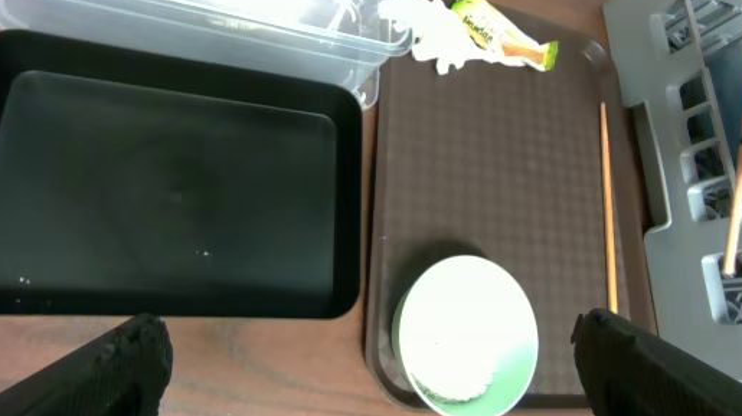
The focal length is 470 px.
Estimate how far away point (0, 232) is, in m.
0.311
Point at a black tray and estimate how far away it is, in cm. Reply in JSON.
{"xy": [143, 190], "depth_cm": 34.9}
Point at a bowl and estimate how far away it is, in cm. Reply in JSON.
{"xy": [463, 328], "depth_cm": 38.6}
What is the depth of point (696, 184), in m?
0.465
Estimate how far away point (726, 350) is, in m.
0.416
